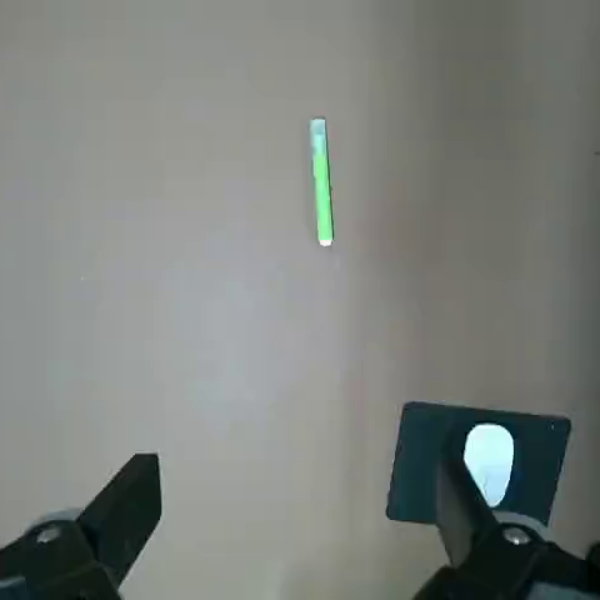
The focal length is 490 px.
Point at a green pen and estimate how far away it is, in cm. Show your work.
Pixel: (320, 168)
Edge pixels: (317, 118), (326, 245)
Size in the image = √((326 - 317)² + (245 - 118)²) = 127 px
True size ≈ 13.4 cm
Distance = focal length × true size / size in the image = 490 × 13.4 / 127 = 51.7 cm
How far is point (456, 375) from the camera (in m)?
0.568
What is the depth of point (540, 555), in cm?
9.1
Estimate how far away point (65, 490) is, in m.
0.599
